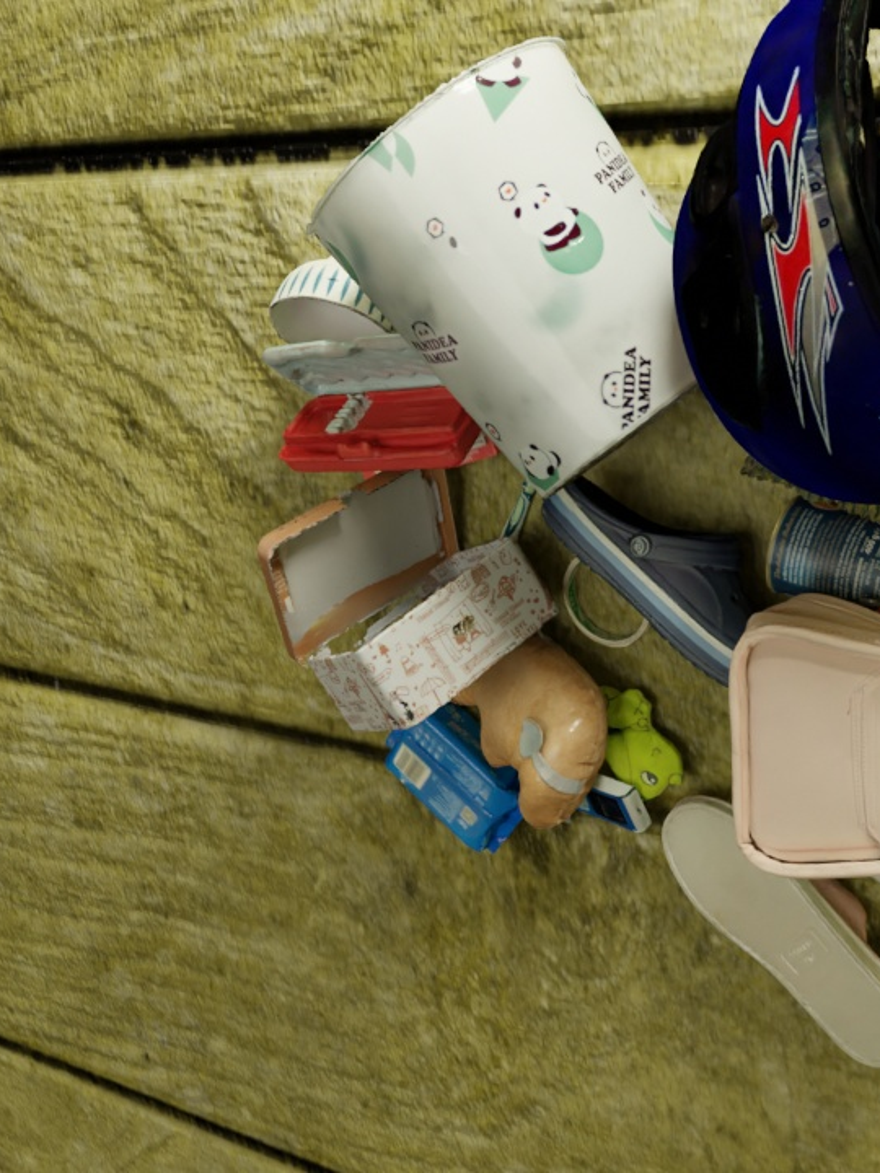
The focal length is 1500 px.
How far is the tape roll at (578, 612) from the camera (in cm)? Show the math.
Opposite edges: (564, 571), (641, 639)
Physical size ≈ 8.6 cm
Size in the image = √((641 − 564)² + (639 − 571)²) = 103 px
Depth = focal length × physical size / size in the image = 1500 × 8.6 / 103 = 125.2 cm
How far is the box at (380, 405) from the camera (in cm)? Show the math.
Opposite edges: (278, 455), (484, 436)
Physical size ≈ 16.9 cm
Size in the image = √((484 − 278)² + (455 − 436)²) = 207 px
Depth = focal length × physical size / size in the image = 1500 × 16.9 / 207 = 122.5 cm
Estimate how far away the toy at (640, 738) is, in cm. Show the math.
Opposite edges: (603, 688), (662, 794)
Physical size ≈ 10.4 cm
Size in the image = √((662 − 603)² + (794 − 688)²) = 121 px
Depth = focal length × physical size / size in the image = 1500 × 10.4 / 121 = 128.9 cm
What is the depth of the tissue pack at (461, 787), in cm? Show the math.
Opposite edges: (393, 730), (504, 841)
Physical size ≈ 14.5 cm
Size in the image = √((504 − 393)² + (841 − 730)²) = 157 px
Depth = focal length × physical size / size in the image = 1500 × 14.5 / 157 = 138.5 cm
